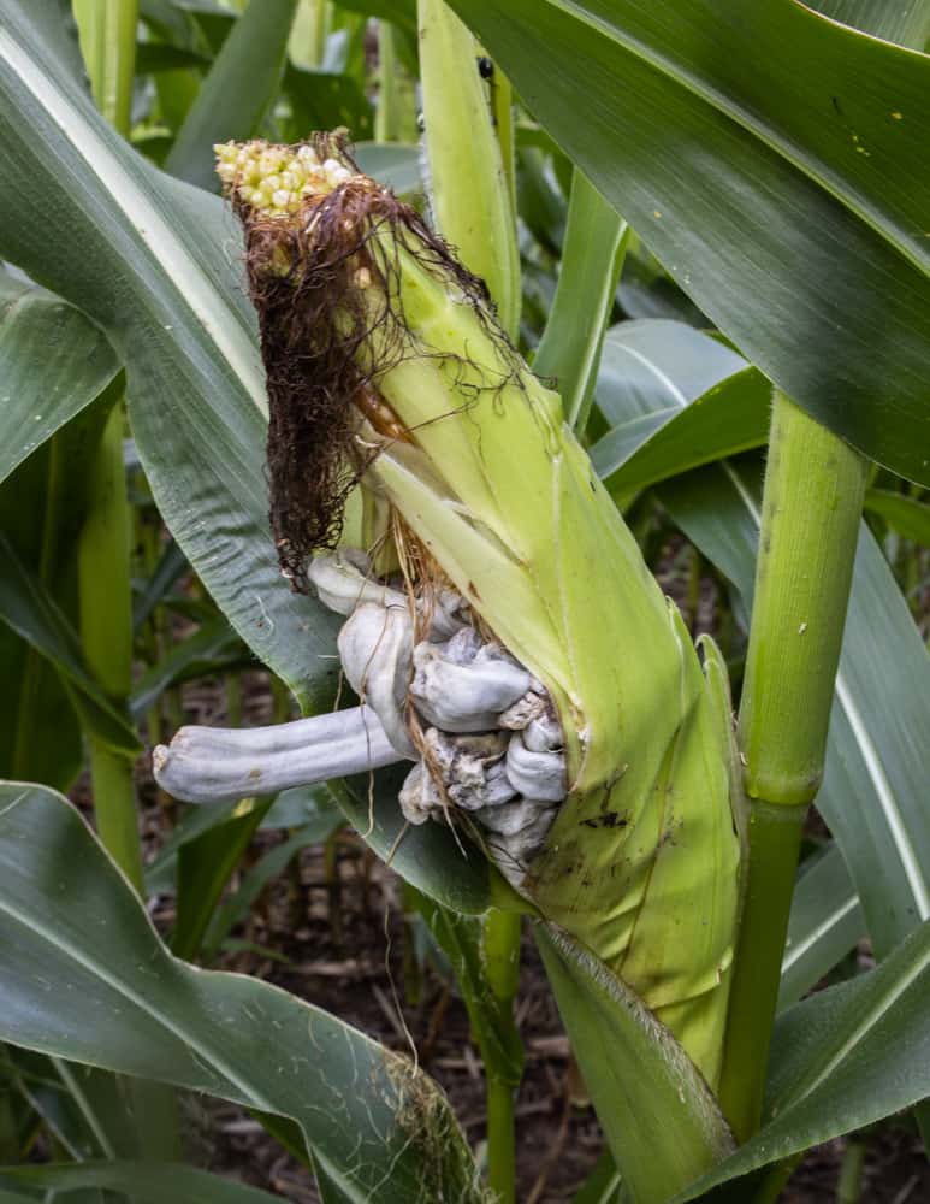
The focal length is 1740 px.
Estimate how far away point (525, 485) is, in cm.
40.3
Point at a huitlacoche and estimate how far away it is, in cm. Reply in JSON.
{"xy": [450, 710], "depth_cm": 39.8}
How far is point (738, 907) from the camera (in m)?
0.458
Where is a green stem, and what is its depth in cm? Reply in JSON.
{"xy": [787, 713], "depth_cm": 44.0}
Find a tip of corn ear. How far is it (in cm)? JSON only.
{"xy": [283, 172], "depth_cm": 38.3}
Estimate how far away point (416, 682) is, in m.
0.401
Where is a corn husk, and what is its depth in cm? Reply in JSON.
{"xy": [507, 558], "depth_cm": 40.4}
